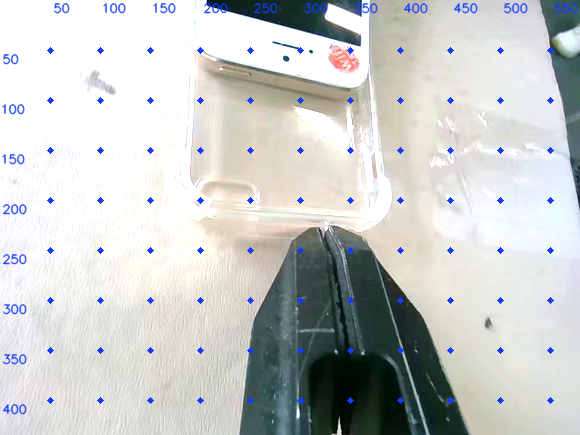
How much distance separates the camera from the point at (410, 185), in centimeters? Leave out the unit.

12.1

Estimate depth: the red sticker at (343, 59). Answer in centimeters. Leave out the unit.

12.2

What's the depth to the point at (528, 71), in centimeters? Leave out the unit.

16.6

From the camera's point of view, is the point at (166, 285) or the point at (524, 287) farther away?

point at (524, 287)

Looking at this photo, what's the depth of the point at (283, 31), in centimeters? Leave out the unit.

11.6

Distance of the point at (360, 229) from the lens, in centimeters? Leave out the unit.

11.3

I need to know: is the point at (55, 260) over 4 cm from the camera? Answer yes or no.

yes

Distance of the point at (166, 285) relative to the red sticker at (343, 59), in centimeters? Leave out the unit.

9.3

